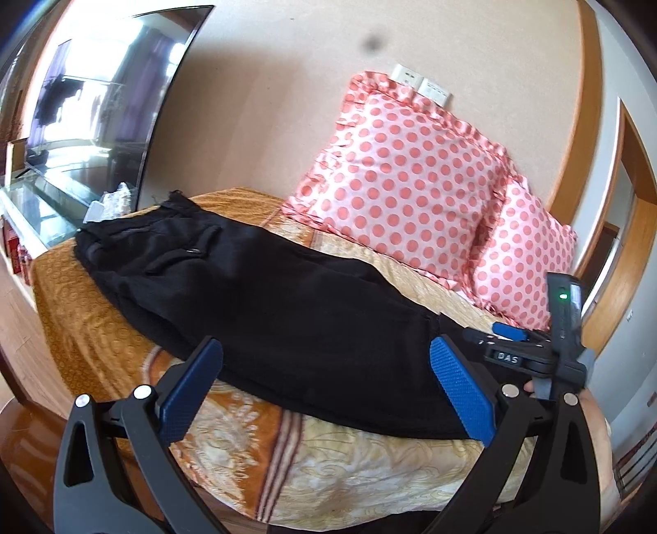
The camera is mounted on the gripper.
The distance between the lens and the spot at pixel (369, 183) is 53.6 cm.
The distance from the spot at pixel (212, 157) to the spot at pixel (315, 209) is 38.5 cm.
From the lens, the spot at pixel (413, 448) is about 14.8 cm away.
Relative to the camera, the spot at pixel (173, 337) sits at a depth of 14.1 cm.
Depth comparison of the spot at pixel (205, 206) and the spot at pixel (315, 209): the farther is the spot at pixel (315, 209).
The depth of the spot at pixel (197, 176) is 68.0 cm.
